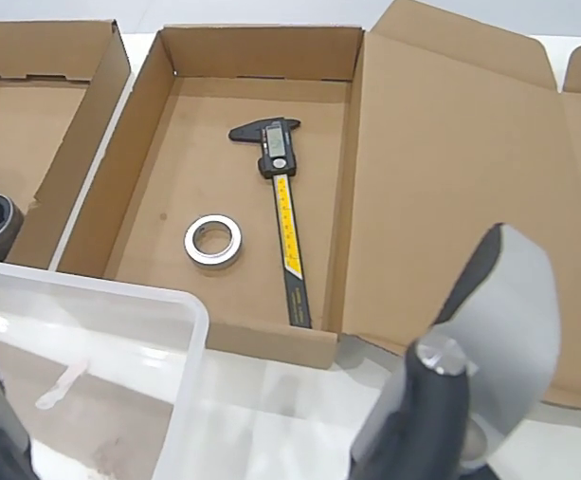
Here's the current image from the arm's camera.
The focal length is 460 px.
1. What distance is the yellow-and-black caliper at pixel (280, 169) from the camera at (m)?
It's 0.430 metres away.
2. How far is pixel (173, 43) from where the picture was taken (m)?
Looks like 0.476 metres.
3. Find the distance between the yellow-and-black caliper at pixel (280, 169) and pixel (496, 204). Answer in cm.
About 17.8 centimetres.
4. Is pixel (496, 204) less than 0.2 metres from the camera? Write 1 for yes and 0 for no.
0
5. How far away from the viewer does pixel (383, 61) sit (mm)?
It's roughly 435 millimetres from the lens.
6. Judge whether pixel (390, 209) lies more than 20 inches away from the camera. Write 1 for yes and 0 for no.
0
